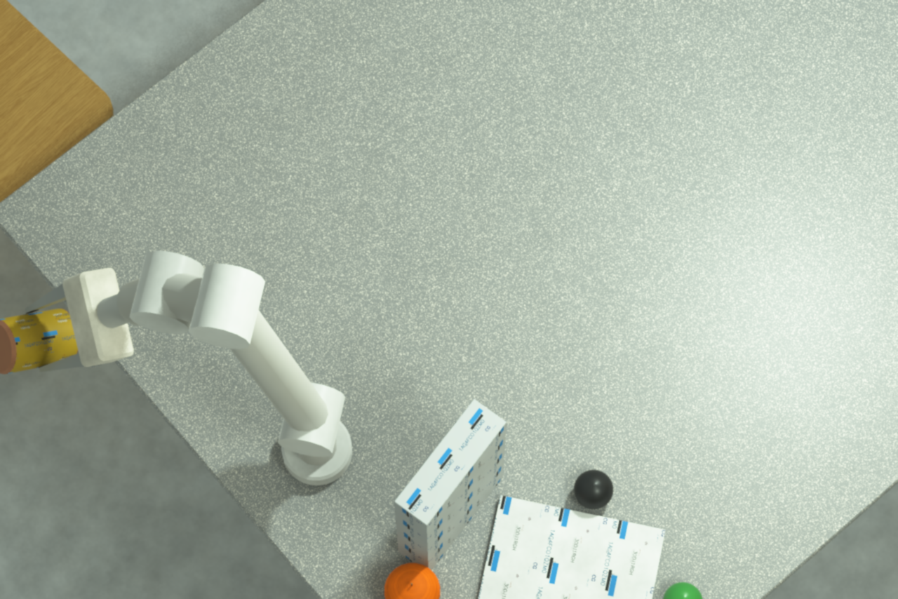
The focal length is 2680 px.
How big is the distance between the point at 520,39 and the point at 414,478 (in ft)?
2.723

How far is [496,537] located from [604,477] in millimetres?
176

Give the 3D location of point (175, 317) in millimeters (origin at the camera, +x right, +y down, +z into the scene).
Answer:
(-340, 22, 3325)

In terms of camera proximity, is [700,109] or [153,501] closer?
[700,109]

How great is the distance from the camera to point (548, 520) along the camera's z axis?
3.803 metres

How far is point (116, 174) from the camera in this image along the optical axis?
3.990m

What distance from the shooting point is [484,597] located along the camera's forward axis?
376.7 cm

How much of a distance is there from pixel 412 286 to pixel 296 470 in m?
0.334

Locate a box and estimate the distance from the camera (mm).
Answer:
[450, 485], 3539 mm

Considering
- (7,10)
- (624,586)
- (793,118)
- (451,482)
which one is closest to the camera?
(451,482)

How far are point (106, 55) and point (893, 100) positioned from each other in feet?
5.552

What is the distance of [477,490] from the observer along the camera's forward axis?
3.711 m

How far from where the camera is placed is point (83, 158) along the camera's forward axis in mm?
3998

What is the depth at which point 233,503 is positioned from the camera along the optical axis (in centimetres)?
479.2

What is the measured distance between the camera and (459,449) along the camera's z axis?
3.555 metres

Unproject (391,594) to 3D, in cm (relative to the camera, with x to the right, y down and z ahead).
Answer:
(-8.1, 41.0, 372.2)

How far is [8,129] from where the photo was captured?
4.530 meters

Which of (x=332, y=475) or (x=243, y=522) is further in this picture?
(x=243, y=522)
